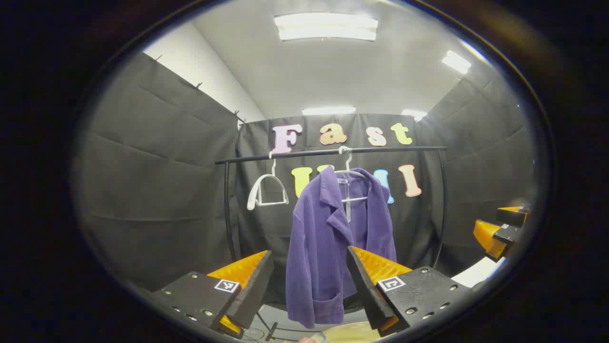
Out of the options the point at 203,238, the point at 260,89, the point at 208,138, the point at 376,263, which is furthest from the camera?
the point at 260,89

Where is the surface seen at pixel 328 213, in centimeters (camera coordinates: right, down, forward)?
(6.5, 11.9, 38.3)

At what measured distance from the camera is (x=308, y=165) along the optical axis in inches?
50.58

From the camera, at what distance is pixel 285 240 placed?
3.450 ft

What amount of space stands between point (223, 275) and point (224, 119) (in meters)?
1.566

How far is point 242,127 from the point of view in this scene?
59.77 inches

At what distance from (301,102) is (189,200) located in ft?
9.468

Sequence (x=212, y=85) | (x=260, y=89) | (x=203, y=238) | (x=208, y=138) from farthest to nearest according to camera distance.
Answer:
(x=260, y=89), (x=212, y=85), (x=208, y=138), (x=203, y=238)

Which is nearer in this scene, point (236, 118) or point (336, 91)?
point (236, 118)

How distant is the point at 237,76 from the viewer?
195.1 cm

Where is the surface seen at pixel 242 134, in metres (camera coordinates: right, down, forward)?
(-0.644, -0.464, 1.471)

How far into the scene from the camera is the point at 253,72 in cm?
190.0

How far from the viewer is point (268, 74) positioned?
2.003 m

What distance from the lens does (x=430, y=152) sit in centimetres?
90.2

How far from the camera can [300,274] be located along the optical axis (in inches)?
12.48

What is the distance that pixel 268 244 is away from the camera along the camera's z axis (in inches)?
42.02

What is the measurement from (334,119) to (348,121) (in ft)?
0.449

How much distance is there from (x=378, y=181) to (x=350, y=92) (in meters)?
2.644

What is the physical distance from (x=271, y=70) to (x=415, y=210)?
2831mm

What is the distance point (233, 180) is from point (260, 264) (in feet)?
4.162

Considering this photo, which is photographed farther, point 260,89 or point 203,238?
point 260,89

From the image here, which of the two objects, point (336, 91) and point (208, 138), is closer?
point (208, 138)

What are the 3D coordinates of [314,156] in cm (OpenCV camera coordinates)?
(9.1, -16.0, 130.7)
